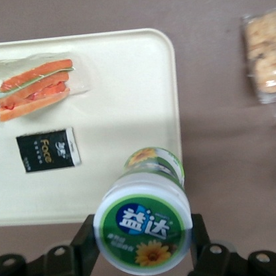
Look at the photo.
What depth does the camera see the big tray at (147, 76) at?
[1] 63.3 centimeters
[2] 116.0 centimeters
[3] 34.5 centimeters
3
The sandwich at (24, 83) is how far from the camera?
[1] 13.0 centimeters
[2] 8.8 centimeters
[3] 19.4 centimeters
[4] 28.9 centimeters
4
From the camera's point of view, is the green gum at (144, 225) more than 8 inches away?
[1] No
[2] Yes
1
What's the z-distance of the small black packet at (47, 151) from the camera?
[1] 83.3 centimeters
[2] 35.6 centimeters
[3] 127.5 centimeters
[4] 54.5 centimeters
2
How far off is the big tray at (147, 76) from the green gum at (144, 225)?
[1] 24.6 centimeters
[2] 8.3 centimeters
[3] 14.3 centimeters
1
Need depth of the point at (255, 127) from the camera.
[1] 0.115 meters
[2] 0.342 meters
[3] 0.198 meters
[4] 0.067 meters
2
